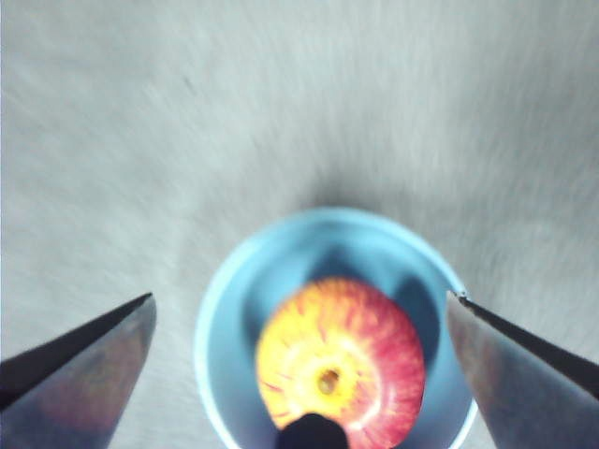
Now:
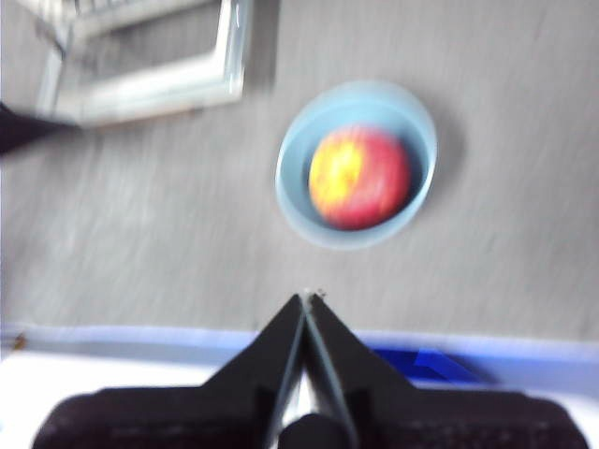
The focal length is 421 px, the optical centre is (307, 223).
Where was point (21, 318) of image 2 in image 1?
out of view
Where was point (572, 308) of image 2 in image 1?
out of view
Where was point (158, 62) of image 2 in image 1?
out of view
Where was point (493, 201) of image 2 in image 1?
hidden
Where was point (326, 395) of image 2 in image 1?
on the gripper
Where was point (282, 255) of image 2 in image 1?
[185, 406]
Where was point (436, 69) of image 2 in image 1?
[472, 174]
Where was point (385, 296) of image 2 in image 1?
out of view
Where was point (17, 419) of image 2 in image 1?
out of view
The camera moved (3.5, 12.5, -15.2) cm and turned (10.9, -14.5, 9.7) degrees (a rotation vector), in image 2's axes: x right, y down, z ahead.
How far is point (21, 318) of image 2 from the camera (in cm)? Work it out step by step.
Same point in image 1: out of view, so can't triangulate
Depth ~ 49.3 cm
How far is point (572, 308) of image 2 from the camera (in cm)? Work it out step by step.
Same point in image 1: out of view, so can't triangulate
Depth ~ 28.2 cm
